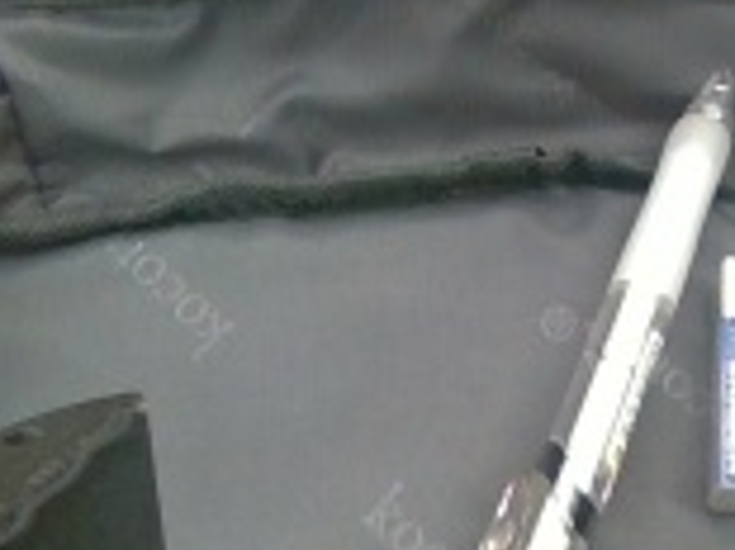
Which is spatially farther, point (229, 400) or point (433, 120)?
point (433, 120)

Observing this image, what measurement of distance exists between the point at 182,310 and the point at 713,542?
0.318ft

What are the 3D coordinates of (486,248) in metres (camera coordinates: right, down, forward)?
(0.022, -0.005, 0.187)

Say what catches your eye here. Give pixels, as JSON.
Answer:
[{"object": "clear pen", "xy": [571, 485]}]

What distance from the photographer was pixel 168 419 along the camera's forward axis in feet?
0.574

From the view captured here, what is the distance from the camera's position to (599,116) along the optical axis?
7.78 inches

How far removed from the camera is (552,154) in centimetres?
18.9

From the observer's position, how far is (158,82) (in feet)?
0.649

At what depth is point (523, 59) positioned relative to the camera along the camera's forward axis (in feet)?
0.640

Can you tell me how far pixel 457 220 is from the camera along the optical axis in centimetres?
19.0

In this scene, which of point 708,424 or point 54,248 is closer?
point 708,424

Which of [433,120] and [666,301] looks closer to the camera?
[666,301]

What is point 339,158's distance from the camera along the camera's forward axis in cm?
19.8

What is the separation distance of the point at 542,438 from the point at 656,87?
0.073 m

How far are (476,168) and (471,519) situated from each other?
6.5 centimetres

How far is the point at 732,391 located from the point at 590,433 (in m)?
0.025

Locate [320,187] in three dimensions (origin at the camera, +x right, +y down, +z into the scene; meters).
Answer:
(-0.007, -0.015, 0.192)

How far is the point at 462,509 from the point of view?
0.530ft
